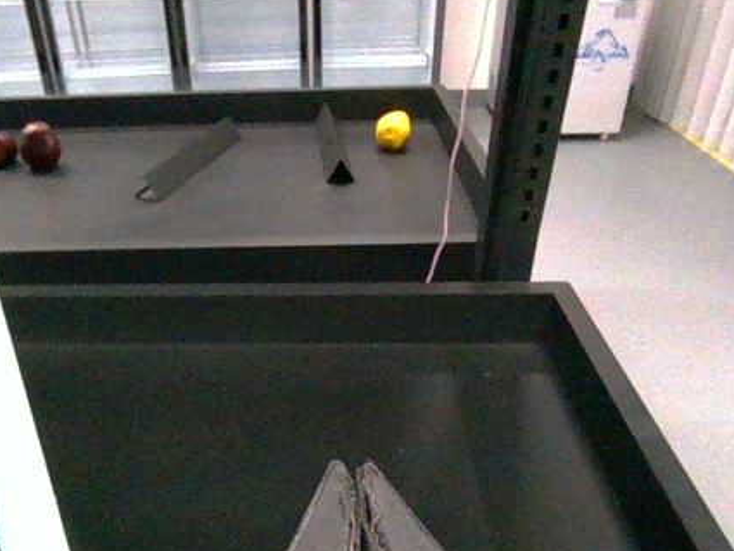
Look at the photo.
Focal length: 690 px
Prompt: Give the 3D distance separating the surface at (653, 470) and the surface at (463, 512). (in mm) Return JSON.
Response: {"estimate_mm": 159}

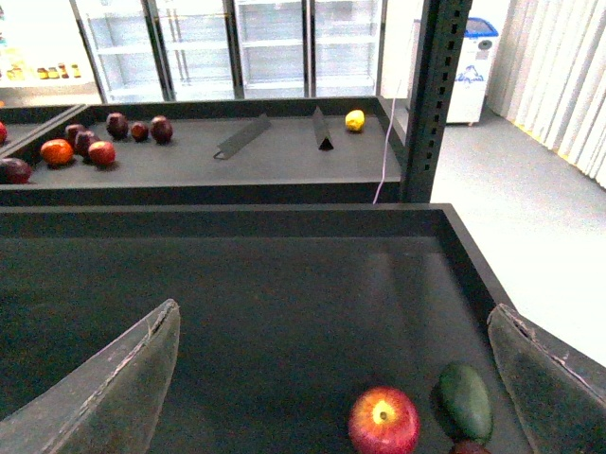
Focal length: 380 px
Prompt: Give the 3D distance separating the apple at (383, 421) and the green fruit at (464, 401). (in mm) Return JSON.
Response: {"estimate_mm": 113}

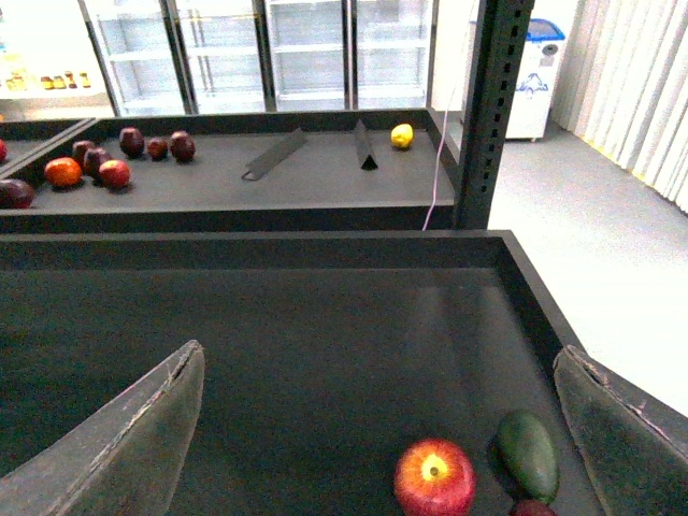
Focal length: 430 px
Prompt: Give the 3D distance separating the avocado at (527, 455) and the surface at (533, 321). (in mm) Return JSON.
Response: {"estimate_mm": 248}

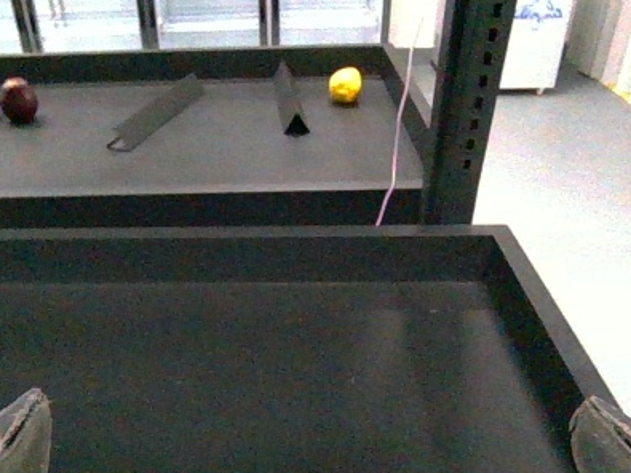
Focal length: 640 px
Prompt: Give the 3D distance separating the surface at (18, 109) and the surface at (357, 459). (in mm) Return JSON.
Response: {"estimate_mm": 1099}

